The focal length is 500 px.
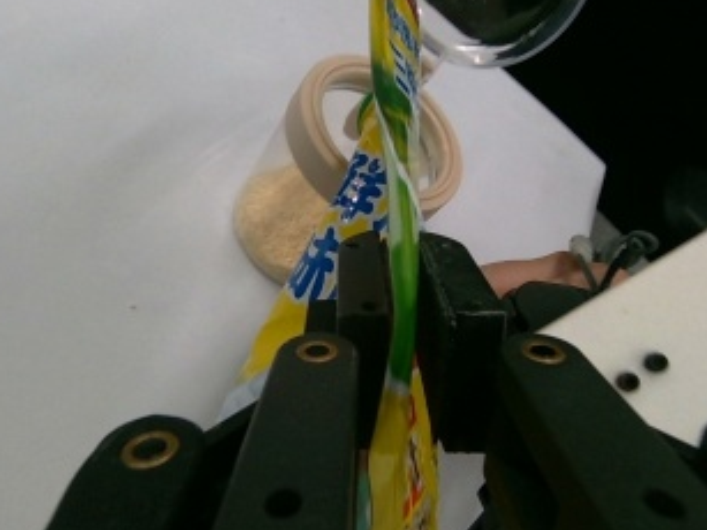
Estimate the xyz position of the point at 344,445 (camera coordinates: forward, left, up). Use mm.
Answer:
(57, 1, -21)

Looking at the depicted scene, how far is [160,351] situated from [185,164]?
0.334 ft

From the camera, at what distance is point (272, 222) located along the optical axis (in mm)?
260

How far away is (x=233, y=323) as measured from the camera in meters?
0.242

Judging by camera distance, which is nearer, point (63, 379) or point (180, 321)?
point (63, 379)

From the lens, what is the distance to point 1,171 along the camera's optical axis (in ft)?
0.715

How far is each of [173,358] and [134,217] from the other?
0.071 m

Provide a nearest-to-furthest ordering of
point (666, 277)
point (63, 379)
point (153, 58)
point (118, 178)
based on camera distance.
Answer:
point (666, 277) → point (63, 379) → point (118, 178) → point (153, 58)

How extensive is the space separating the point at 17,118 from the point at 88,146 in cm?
3.2

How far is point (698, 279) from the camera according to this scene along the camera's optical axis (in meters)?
0.108

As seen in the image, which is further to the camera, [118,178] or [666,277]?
[118,178]

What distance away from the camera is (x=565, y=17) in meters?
0.208

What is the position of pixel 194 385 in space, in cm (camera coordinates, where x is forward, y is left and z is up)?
(22.1, 7.1, -5.4)

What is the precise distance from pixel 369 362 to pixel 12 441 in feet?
0.553

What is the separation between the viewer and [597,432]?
0.058m

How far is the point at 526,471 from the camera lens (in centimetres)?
7.0

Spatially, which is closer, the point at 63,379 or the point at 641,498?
the point at 641,498

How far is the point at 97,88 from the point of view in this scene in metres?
0.257

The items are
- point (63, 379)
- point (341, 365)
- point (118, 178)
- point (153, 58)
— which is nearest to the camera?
point (341, 365)

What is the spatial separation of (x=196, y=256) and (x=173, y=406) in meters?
0.073

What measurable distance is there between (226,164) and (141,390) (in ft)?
0.424

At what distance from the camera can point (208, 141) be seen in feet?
0.911

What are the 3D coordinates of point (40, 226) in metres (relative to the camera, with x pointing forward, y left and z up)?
(0.217, 0.137, 0.017)
